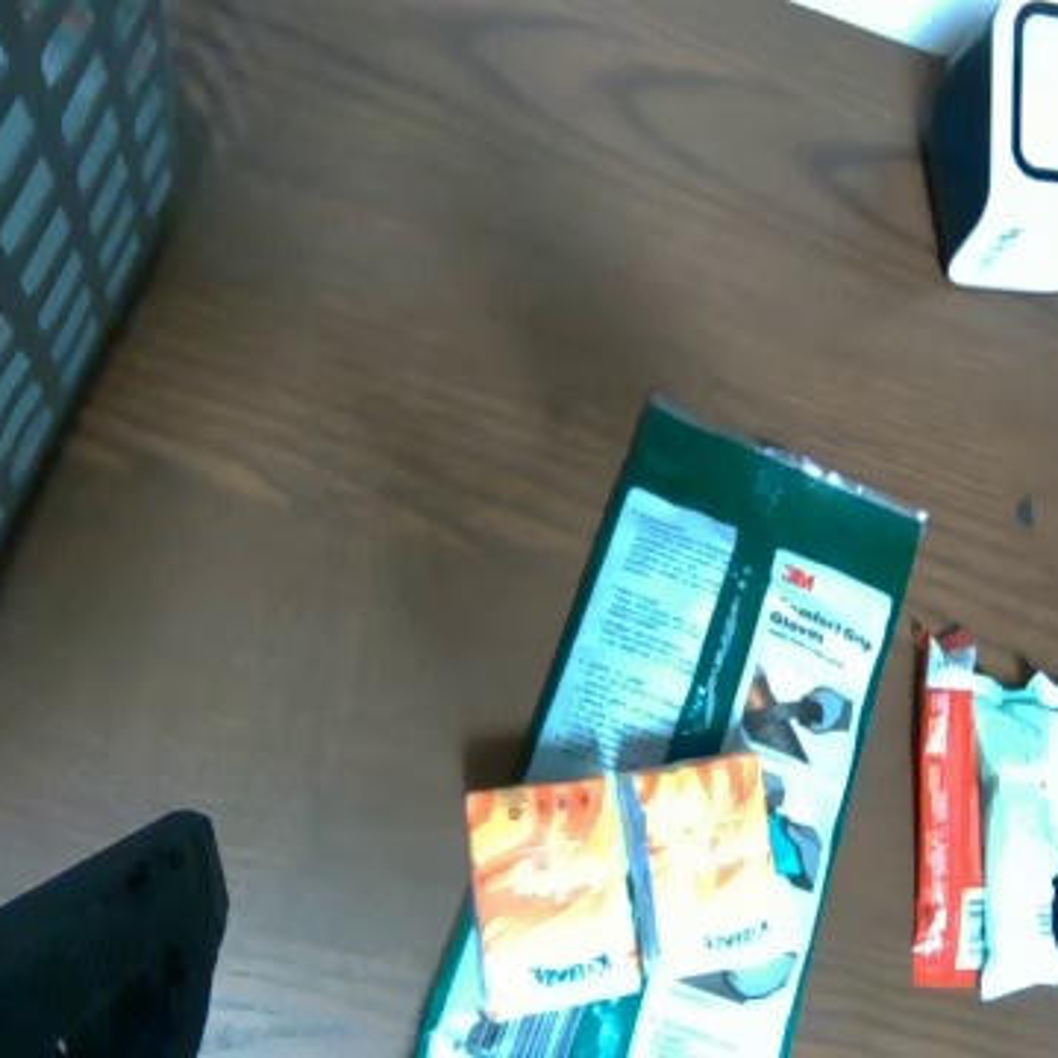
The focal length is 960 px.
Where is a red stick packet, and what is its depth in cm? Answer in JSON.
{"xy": [950, 912], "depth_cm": 39.6}
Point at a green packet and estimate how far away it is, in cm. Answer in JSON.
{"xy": [721, 656], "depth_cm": 40.2}
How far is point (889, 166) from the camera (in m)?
0.515
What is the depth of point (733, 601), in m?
0.411
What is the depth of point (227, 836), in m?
0.344
